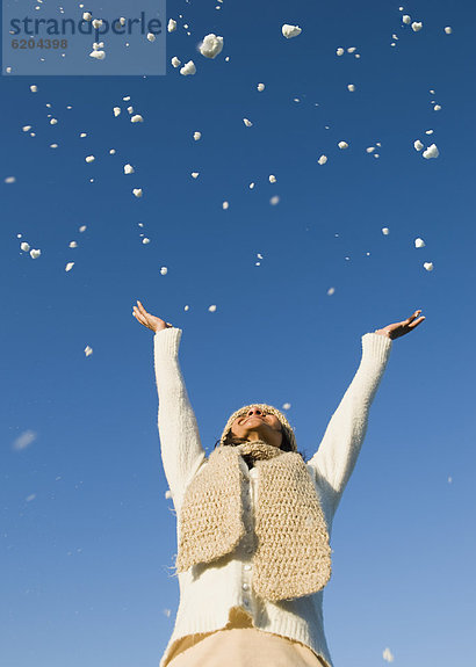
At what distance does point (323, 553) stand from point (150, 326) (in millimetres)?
1914

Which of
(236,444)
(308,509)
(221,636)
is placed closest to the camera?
(221,636)

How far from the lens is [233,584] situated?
9.64ft

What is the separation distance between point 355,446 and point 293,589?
111 cm

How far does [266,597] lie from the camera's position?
2.90m

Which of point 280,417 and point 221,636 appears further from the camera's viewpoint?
point 280,417

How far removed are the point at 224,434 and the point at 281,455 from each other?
64 centimetres

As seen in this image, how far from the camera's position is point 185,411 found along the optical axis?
12.5 feet

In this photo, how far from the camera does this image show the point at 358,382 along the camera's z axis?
4.06 metres

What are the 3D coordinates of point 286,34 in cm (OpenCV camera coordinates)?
(44, -272, 613)

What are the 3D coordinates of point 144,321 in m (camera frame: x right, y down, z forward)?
(-0.62, -0.08, 4.43)

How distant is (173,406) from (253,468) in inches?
23.0

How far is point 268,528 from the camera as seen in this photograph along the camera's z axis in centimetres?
313

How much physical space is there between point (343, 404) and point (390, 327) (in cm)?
74

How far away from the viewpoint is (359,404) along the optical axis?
155 inches

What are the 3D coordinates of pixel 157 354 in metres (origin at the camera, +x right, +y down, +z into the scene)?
(-0.48, 0.13, 4.04)

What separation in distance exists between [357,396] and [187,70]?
144 inches

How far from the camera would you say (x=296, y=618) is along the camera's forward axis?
2.95 m

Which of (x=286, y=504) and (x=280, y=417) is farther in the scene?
(x=280, y=417)

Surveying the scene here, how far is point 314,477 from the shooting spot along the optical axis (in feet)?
12.0

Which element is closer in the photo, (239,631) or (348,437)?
(239,631)

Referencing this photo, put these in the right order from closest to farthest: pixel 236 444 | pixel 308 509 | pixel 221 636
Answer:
1. pixel 221 636
2. pixel 308 509
3. pixel 236 444

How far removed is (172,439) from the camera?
372 centimetres
